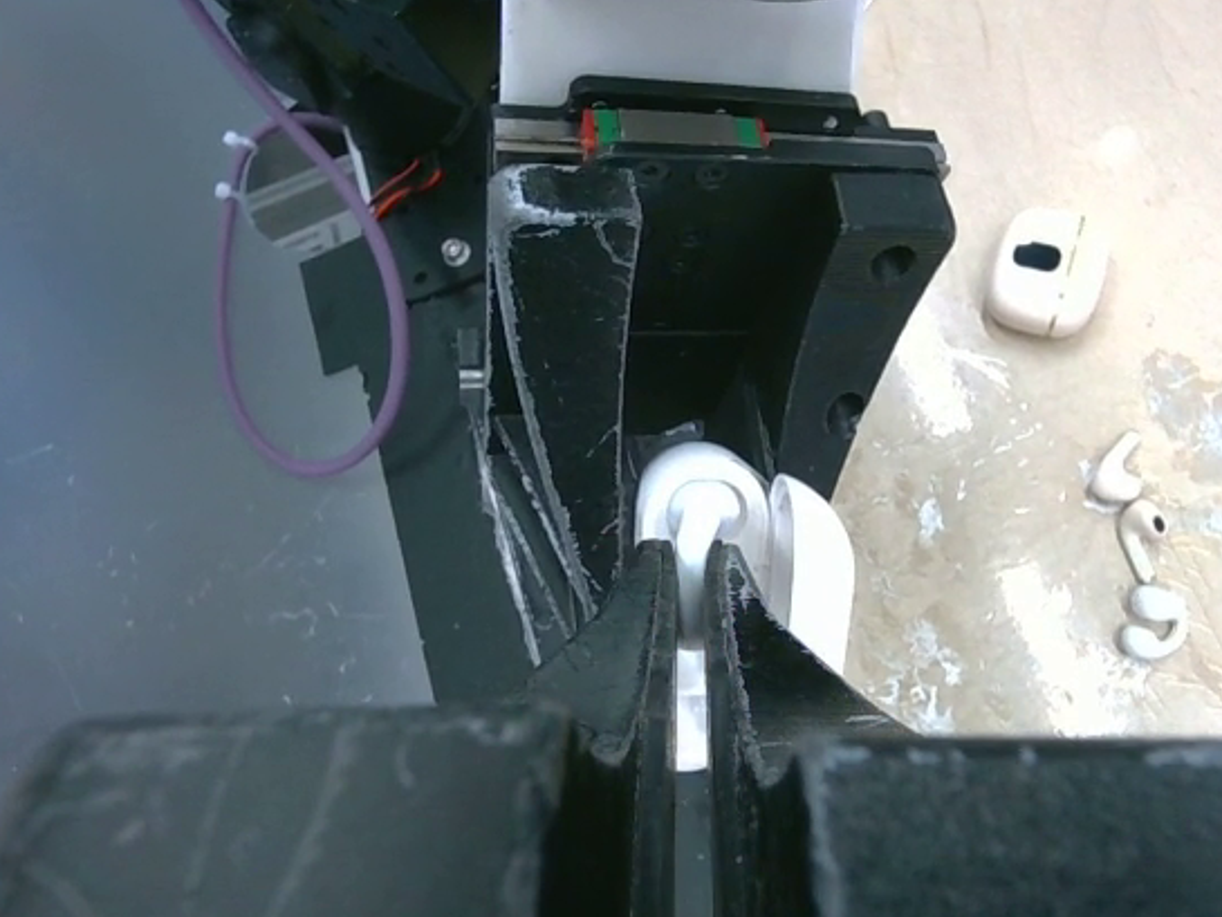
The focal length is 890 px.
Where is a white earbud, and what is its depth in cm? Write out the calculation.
Pixel: (1140, 521)
Edge pixels: (1142, 501), (1142, 581)
Size in pixels = 581 - 501 = 80 px
Real size ≈ 3.2 cm
Distance from the camera = focal length · real size / size in pixels = 890 · 3.2 / 80 = 35.6 cm
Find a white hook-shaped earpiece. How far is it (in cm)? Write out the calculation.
Pixel: (1155, 604)
Edge pixels: (1147, 659), (1165, 590)
Size in pixels = √((1165 - 1147)² + (659 - 590)²) = 71 px
Real size ≈ 2.7 cm
Distance from the camera = focal length · real size / size in pixels = 890 · 2.7 / 71 = 33.8 cm
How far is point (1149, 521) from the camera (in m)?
0.33
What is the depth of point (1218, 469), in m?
0.35
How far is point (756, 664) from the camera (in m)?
0.09
